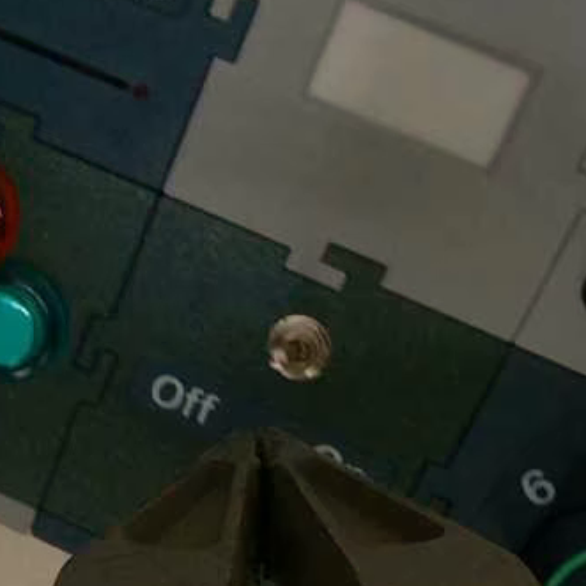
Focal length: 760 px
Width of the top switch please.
0.017 m
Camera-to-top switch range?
0.208 m
